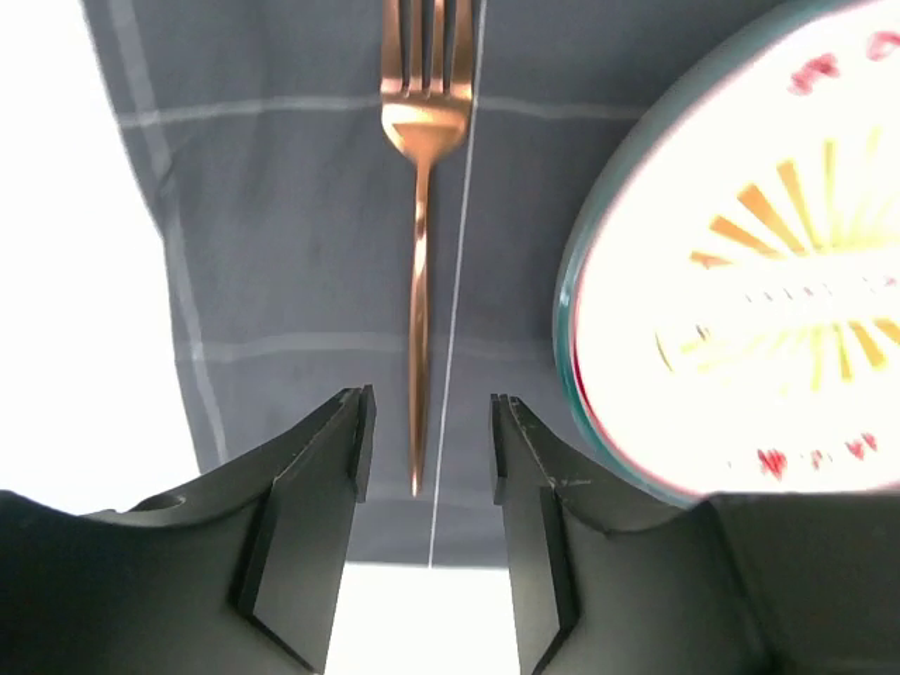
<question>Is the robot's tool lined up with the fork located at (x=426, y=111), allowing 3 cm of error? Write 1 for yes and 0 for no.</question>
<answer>0</answer>
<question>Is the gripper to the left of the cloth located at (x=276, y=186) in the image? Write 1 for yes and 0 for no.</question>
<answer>0</answer>
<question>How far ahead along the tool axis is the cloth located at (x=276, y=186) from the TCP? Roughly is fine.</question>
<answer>Around 7 cm.</answer>
